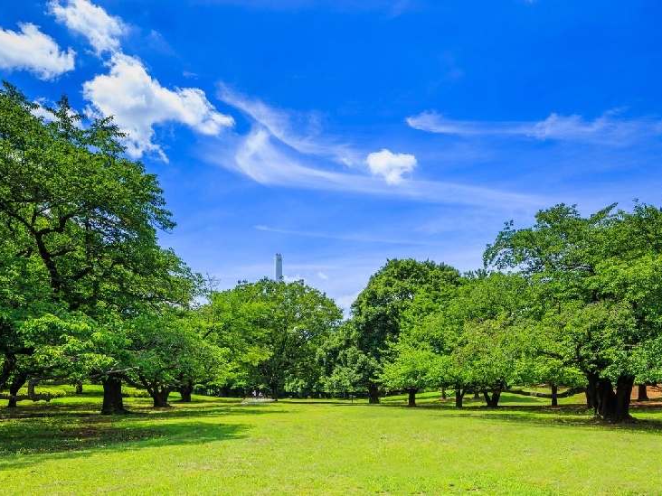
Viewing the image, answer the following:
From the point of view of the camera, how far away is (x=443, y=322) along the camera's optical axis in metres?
41.5

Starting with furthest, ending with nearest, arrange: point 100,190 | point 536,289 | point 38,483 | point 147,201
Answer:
point 536,289 > point 147,201 > point 100,190 > point 38,483

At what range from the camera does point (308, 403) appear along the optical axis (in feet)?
176

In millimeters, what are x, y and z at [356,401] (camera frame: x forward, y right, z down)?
(60087, 3323, 19690)

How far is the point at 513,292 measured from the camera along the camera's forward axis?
30.1 m

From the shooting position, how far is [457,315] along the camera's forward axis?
128ft

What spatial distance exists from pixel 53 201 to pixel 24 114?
4129 mm

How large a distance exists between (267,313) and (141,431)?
36.7m

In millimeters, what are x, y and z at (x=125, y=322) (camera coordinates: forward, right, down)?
(21982, -9502, 3434)

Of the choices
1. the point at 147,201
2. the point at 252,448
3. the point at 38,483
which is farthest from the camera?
the point at 147,201

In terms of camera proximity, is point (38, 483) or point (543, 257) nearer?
point (38, 483)

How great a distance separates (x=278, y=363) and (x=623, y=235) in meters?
43.3

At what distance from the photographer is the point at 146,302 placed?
2543 cm

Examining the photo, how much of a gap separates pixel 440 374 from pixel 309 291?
96.8ft

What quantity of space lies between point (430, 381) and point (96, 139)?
99.3ft

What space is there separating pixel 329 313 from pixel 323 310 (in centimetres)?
97

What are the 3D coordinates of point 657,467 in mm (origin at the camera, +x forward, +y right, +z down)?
(12244, 8646, 5829)

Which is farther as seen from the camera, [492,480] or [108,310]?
[108,310]

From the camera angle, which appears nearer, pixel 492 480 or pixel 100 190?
pixel 492 480

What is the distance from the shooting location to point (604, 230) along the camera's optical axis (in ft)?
86.7

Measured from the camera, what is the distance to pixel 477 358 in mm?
32529

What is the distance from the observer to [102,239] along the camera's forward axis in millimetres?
21820

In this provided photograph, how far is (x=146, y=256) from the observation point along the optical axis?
22037mm
